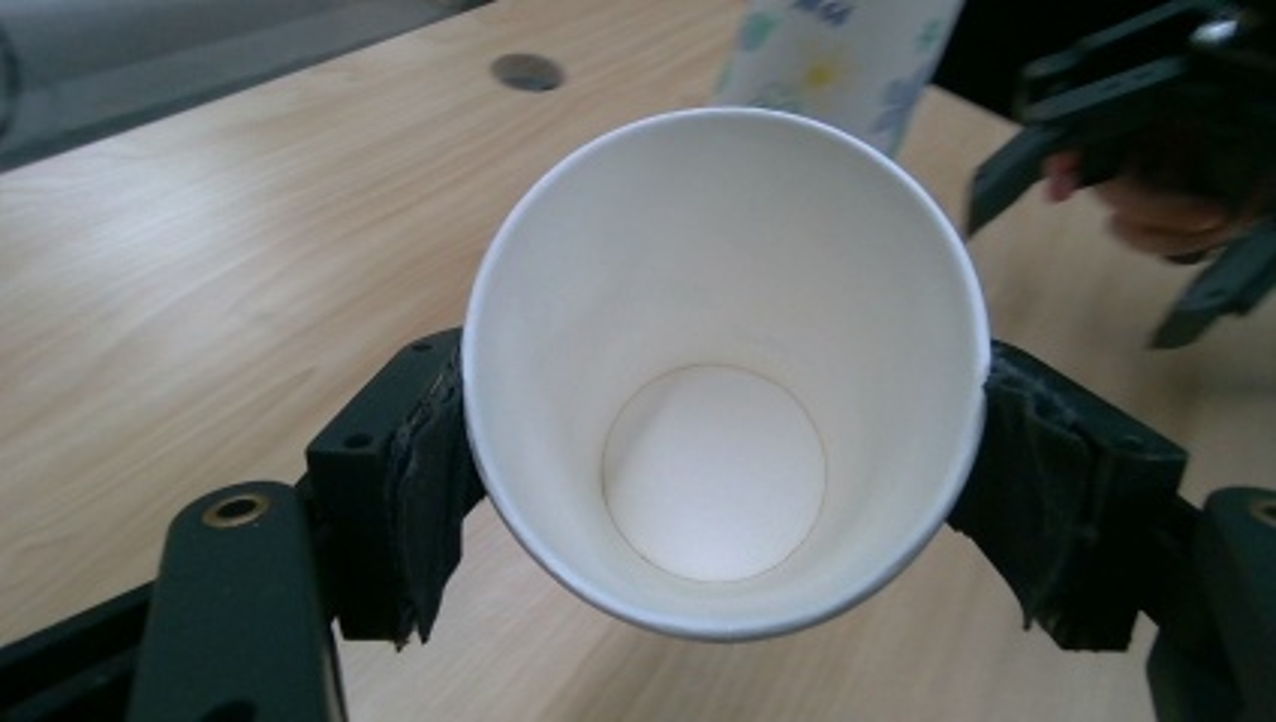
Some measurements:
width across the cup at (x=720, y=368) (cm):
7
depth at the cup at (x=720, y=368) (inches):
6
